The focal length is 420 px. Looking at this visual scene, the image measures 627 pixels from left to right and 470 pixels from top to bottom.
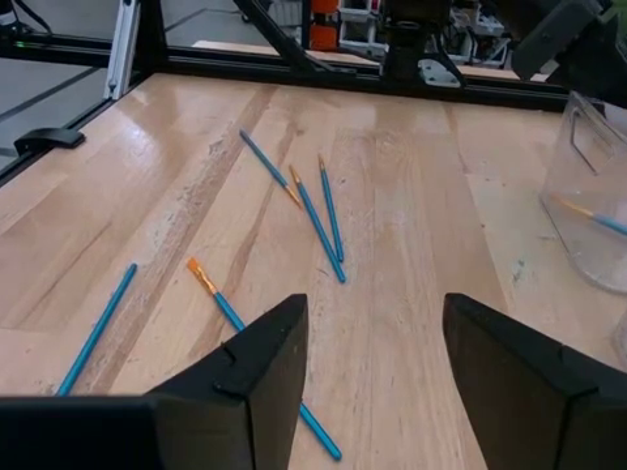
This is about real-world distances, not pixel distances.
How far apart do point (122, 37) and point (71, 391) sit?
487 millimetres

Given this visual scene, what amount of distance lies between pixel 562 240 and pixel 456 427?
0.705 feet

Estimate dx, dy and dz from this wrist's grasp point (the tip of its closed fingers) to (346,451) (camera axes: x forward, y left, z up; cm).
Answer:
(9.9, -0.1, -8.8)

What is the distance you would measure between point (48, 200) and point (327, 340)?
0.274 metres

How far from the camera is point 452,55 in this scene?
2.104 meters

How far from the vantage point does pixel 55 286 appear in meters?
0.290

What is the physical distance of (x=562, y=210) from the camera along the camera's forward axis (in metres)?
0.375

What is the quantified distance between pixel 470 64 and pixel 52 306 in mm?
2215

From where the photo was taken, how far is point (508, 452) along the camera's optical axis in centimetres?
7.3

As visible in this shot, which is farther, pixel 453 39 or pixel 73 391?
pixel 453 39

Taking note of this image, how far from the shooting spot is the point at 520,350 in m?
0.070

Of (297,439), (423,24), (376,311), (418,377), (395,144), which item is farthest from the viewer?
(423,24)

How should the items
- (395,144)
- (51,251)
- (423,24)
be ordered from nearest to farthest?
(51,251) < (395,144) < (423,24)

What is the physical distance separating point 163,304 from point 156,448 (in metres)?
0.260

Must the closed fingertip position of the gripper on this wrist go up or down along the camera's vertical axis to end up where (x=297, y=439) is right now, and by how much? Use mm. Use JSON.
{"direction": "down", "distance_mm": 84}

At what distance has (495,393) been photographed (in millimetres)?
76

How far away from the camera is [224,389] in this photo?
0.060m

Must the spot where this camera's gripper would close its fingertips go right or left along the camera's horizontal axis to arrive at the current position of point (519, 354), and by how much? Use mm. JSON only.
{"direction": "right", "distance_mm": 18}

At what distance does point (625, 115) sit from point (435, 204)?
336 mm

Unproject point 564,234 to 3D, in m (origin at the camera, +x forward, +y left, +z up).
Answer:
(0.355, -0.219, 0.001)

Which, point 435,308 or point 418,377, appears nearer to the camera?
point 418,377

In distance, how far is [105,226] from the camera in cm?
34.3

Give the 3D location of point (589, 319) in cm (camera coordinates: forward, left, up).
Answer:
(28.1, -19.2, -5.9)

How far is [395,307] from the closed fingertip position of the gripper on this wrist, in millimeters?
183

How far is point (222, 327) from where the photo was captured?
0.267 meters

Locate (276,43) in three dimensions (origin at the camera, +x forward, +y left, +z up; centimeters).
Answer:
(59.1, 5.1, 26.7)

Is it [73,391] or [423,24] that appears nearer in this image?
[73,391]
